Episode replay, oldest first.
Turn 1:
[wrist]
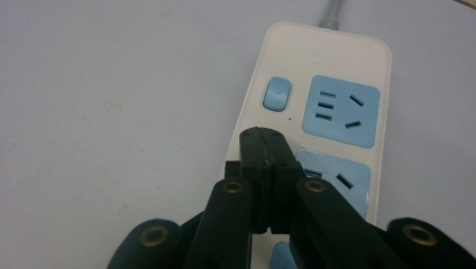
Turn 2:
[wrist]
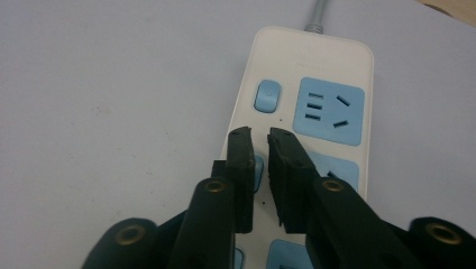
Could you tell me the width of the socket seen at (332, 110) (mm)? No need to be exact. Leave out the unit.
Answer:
33
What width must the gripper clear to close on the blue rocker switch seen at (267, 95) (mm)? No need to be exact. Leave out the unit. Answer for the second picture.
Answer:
10
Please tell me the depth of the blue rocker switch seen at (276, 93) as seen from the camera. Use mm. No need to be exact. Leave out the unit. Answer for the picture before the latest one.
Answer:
123
